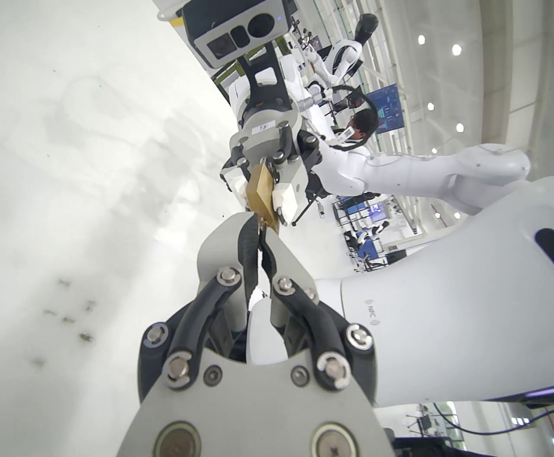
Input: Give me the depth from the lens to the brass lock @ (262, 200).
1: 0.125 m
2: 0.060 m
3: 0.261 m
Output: 1
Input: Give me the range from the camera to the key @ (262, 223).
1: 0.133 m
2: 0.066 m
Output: 1
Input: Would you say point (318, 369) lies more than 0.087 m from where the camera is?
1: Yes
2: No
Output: 2
